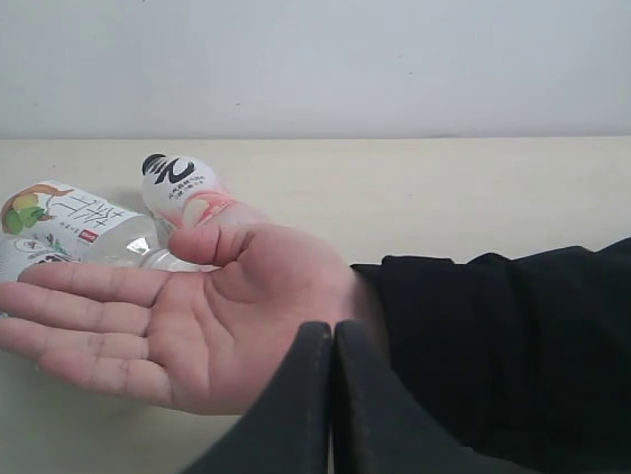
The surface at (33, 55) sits 0.659 meters from the camera.
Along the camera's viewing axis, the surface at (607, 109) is 0.681 meters out.
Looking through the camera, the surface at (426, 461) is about 0.070 meters away.
